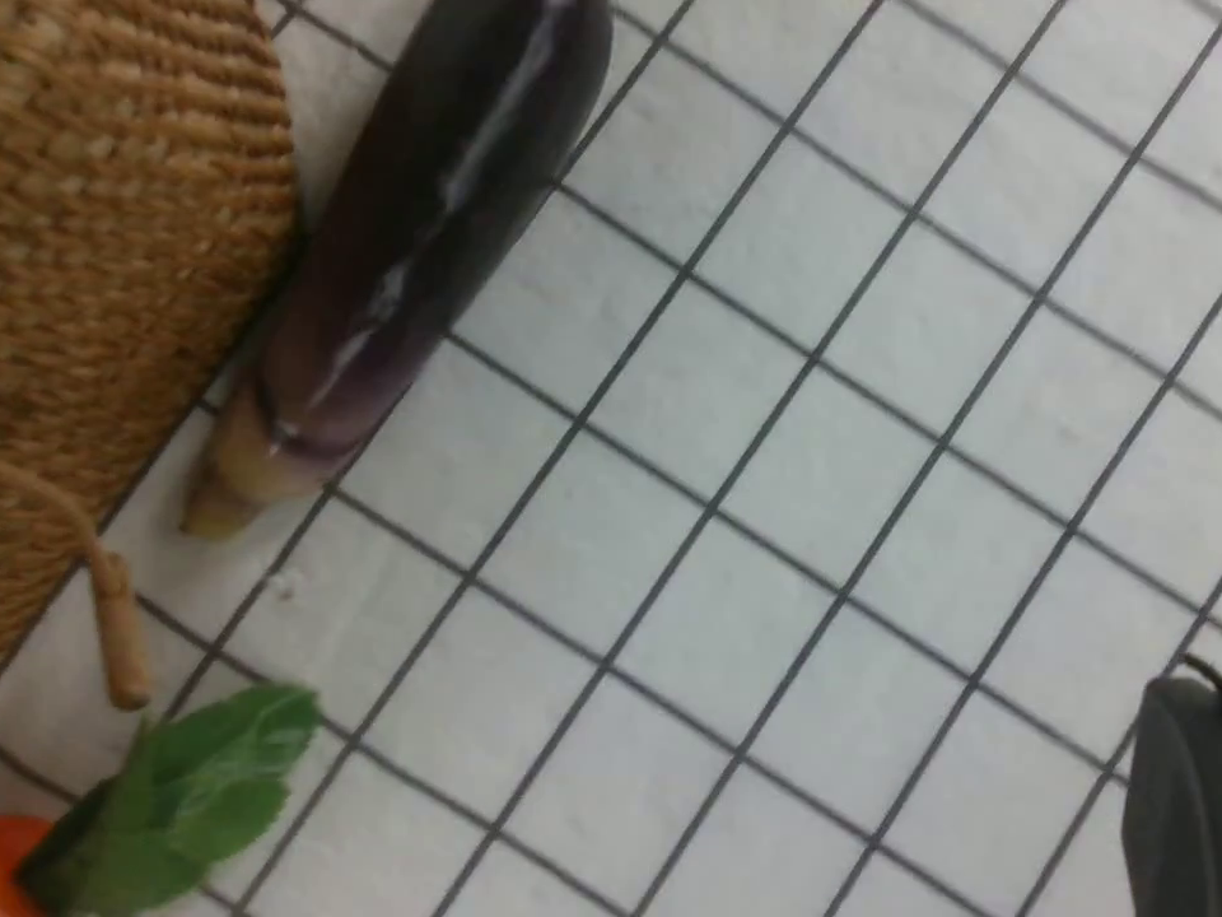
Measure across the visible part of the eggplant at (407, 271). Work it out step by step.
Real size ≈ 3.9 cm
Opposite edges: (315, 224), (470, 304)
Size in pixels = √((470 − 315)² + (304 − 224)²) = 174 px
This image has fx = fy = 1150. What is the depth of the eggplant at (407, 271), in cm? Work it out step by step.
Distance = focal length × real size ÷ size in pixels = 1150 × 3.9 ÷ 174 = 25.8 cm
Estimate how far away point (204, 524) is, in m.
0.273
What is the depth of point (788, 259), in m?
0.298
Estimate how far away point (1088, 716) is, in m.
0.288
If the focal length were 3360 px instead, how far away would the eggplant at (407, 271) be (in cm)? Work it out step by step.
Distance = focal length × real size ÷ size in pixels = 3360 × 3.9 ÷ 174 = 75.3 cm
